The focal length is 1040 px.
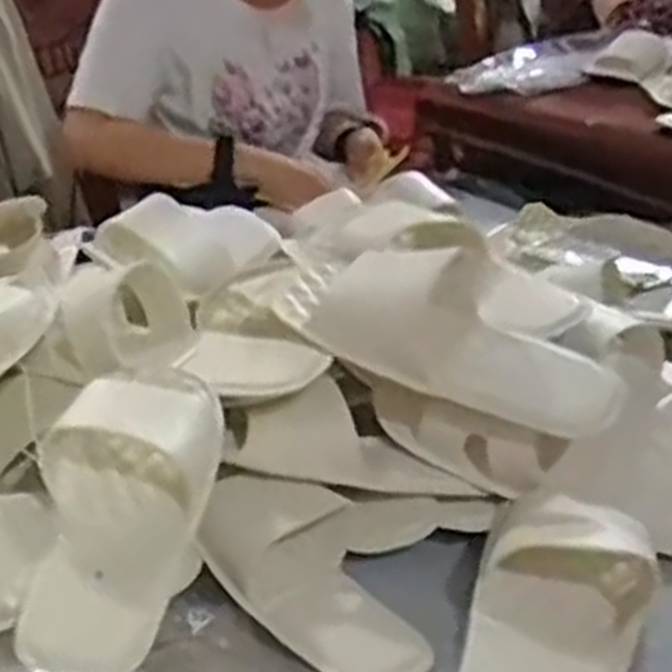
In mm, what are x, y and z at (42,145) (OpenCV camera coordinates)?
(-430, -278, 1521)

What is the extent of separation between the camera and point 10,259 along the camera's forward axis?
91.5 centimetres

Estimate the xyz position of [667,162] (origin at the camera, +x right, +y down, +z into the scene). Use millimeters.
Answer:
(384, -201, 1211)

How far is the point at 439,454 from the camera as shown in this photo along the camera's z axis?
74.4cm

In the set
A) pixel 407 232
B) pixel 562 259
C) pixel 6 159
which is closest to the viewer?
pixel 407 232

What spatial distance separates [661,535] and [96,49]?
884 millimetres

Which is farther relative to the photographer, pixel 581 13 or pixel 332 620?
pixel 581 13

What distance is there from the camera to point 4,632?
1.874ft

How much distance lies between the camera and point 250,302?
2.900 ft

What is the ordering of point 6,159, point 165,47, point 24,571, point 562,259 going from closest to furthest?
point 24,571 < point 562,259 < point 165,47 < point 6,159

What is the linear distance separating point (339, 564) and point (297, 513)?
0.05 metres

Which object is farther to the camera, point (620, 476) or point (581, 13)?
point (581, 13)

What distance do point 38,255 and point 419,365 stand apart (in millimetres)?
478

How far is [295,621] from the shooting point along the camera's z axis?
65.1 cm

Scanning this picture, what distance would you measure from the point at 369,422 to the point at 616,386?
177mm

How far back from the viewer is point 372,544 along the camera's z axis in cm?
71.8

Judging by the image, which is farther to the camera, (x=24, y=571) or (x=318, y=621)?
(x=318, y=621)

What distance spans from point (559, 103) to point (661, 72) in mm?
140

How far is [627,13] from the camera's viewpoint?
1.67m

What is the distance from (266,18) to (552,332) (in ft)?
2.38

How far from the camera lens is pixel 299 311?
0.77 m

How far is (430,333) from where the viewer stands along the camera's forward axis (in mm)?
730

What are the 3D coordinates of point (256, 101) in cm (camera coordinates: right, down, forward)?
(-10.3, -30.4, 135.3)
